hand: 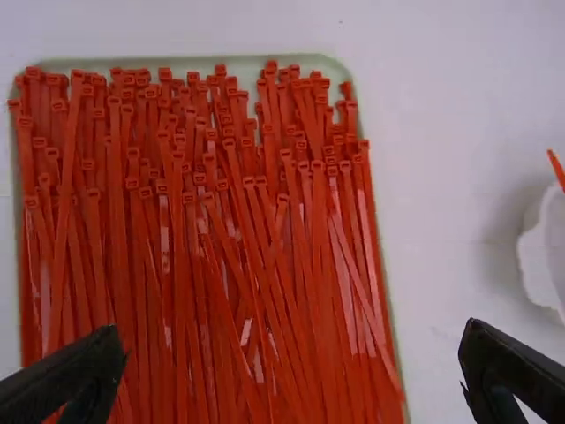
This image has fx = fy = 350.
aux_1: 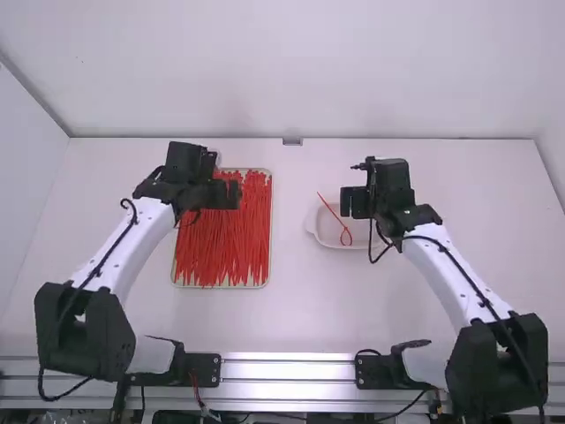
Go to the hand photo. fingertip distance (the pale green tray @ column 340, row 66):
26cm
